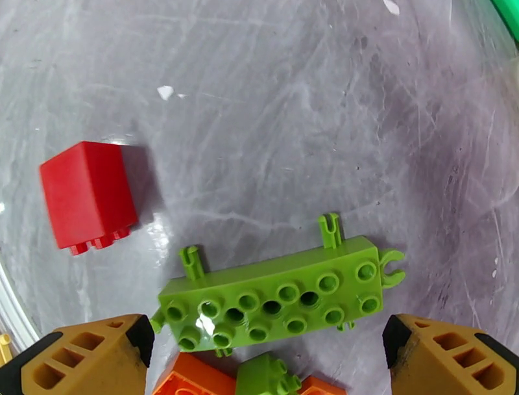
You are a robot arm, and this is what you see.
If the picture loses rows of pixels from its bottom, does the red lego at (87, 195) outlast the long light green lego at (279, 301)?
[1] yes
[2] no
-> [1]
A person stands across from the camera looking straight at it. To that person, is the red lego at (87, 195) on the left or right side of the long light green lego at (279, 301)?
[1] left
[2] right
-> [2]
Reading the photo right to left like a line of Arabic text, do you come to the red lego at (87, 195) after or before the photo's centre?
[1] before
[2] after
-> [2]
